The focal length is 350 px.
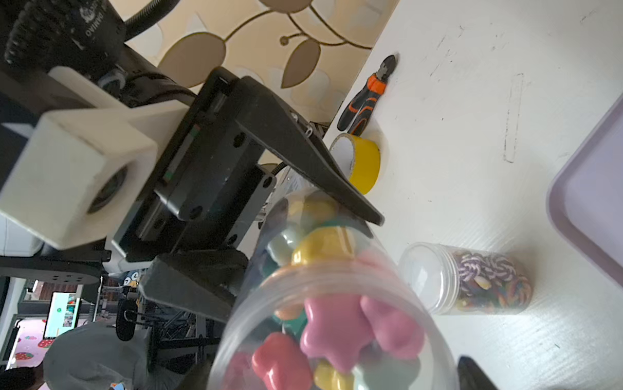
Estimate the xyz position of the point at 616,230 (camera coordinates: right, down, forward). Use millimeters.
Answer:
(236, 25, 258)

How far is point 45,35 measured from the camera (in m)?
0.109

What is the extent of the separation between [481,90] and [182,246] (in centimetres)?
35.8

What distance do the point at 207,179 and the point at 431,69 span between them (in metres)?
0.394

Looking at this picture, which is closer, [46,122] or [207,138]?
[46,122]

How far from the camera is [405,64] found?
0.511 meters

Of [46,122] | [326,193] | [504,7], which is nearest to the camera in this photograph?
[46,122]

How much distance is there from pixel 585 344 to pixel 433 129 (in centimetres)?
26.6

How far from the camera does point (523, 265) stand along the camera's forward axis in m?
0.317

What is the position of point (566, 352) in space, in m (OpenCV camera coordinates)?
(0.210, 0.120, 0.280)

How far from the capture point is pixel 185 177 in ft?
0.541

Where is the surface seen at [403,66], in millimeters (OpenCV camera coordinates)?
(142, -183, 517)

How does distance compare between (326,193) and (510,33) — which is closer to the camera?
(326,193)

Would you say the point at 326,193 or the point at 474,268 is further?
the point at 474,268

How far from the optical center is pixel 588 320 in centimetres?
26.9

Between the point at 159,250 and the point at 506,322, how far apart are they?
314 mm

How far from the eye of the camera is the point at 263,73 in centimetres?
67.1

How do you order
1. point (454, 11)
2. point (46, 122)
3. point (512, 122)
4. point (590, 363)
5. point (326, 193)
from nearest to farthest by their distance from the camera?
point (46, 122) < point (326, 193) < point (590, 363) < point (512, 122) < point (454, 11)

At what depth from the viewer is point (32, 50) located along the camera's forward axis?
0.109 metres

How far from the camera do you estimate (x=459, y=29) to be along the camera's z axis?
428 mm

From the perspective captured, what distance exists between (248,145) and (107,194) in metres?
0.083

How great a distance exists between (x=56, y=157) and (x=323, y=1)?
60.8 cm

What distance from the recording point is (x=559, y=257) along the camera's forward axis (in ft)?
0.961
